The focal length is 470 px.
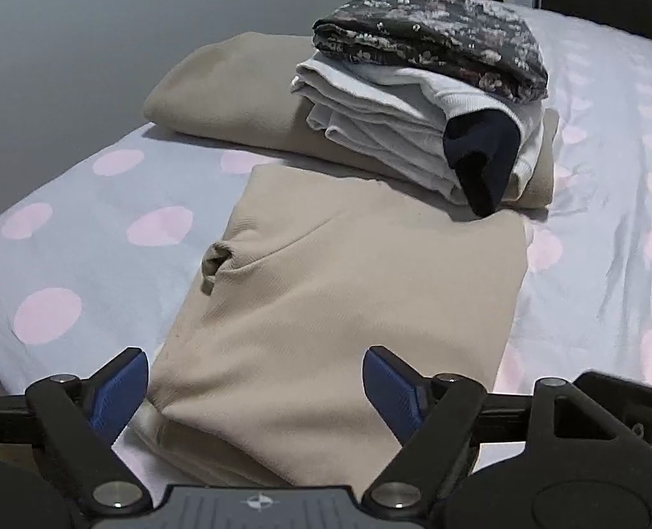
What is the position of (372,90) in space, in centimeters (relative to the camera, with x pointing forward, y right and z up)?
(43.3, 4.8, 16.6)

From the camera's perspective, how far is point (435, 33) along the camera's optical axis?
0.386 metres

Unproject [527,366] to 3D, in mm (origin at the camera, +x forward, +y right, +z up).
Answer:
(339, 158, -79)

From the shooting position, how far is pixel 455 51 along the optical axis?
39.3 centimetres

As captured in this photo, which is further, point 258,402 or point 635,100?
point 635,100

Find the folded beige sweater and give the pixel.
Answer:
(358, 289)

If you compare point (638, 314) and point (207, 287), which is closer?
point (207, 287)

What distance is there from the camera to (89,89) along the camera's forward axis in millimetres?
1391

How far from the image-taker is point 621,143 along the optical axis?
0.613 meters

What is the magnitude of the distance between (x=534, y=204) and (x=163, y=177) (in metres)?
0.419

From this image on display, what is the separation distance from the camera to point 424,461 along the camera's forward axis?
0.237 ft

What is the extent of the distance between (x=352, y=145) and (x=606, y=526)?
0.449 meters

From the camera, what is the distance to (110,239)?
45.1 centimetres

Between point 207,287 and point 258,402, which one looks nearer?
point 258,402

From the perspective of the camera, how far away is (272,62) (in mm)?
597

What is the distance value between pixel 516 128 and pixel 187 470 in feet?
1.177

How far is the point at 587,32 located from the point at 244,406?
155.6 centimetres

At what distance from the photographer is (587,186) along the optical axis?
521mm
